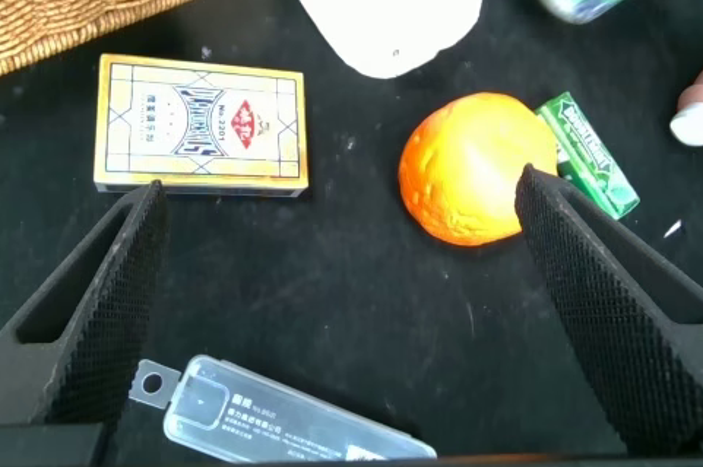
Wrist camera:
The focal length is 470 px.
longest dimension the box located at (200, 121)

94 mm.

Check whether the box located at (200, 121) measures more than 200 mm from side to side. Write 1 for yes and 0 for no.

0

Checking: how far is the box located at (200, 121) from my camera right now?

219 mm.

